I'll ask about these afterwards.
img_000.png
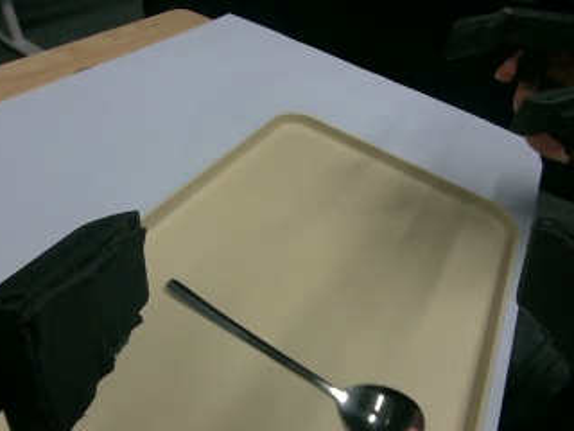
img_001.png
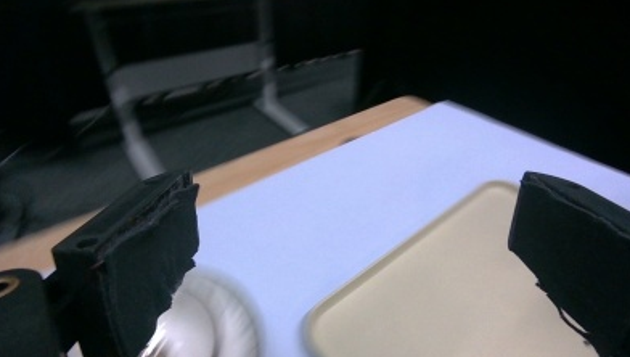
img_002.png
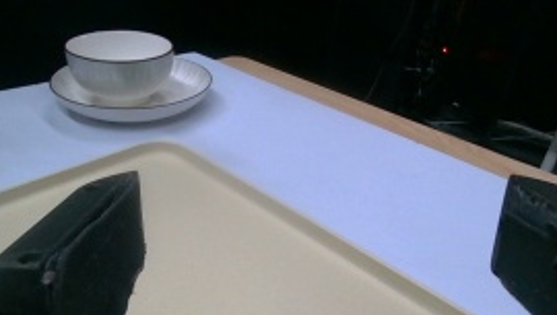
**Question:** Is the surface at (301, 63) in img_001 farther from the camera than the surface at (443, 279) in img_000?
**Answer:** Yes

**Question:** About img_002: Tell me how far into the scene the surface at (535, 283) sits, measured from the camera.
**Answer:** 3.2 in

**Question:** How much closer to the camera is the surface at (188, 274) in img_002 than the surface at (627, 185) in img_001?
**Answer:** 8.9 in

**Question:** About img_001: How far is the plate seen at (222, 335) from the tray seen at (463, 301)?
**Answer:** 9.4 in

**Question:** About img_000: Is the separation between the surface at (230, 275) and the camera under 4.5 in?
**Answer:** No

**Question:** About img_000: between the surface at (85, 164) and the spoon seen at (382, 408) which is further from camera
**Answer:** The surface at (85, 164)

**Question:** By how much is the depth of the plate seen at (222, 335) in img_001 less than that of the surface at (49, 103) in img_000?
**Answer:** 4.2 in

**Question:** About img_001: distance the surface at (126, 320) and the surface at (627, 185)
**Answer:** 27.0 in

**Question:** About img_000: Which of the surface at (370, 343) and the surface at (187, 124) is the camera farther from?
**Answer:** The surface at (187, 124)

